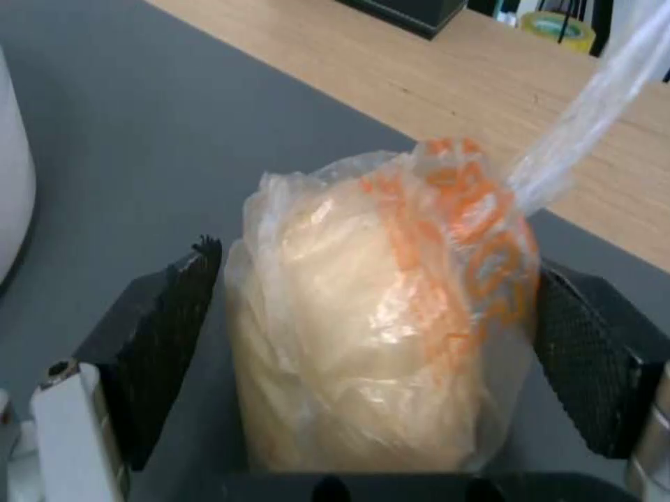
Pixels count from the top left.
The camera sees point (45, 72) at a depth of 21 centimeters.
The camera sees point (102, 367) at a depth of 7 centimeters.
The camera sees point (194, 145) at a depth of 19 centimeters.
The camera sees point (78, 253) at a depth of 14 centimeters.
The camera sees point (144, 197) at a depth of 16 centimeters.
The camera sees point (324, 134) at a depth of 20 centimeters.
